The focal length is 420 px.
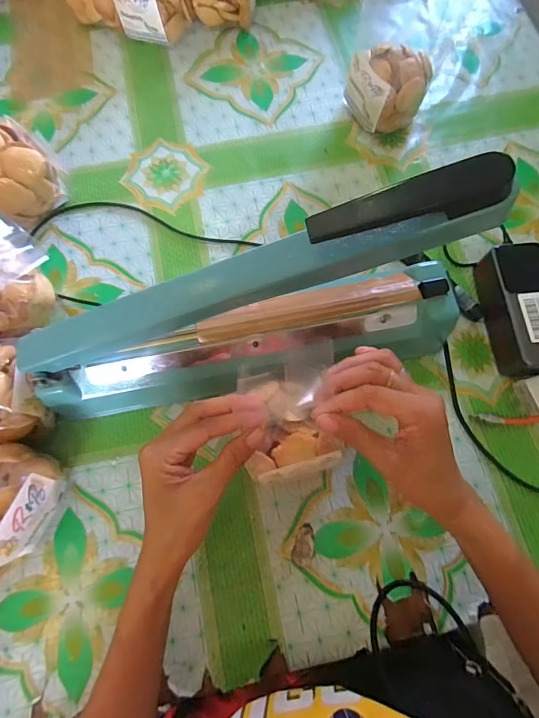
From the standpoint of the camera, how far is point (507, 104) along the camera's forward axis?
1.764 ft

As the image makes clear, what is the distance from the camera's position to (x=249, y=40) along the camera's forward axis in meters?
0.556

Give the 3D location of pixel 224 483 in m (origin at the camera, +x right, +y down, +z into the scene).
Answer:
(-0.033, 0.087, 0.306)

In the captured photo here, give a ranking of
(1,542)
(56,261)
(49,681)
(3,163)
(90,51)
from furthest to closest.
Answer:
(90,51) → (56,261) → (3,163) → (49,681) → (1,542)

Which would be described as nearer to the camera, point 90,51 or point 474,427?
point 474,427

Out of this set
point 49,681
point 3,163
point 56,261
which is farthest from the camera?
point 56,261

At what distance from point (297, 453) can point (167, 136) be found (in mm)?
427

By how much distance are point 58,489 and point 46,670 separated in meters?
0.145

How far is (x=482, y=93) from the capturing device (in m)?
0.541

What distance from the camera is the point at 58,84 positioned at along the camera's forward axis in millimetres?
535

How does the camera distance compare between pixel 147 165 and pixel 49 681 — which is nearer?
pixel 49 681

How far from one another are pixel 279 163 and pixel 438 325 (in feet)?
0.939

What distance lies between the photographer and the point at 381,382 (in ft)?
1.033

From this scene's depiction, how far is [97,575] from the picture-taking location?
1.281 feet

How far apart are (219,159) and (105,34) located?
0.266 m

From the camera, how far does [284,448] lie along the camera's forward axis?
35.6 cm

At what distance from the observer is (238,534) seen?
40.2cm

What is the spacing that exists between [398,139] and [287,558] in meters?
0.498

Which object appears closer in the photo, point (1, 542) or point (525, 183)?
point (1, 542)

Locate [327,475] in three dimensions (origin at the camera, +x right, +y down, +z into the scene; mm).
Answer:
(55, 110, 418)

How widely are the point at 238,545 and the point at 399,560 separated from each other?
14.6 cm

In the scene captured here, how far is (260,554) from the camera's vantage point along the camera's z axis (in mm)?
396

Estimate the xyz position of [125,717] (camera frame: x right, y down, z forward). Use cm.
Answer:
(-9.7, 23.7, 29.6)
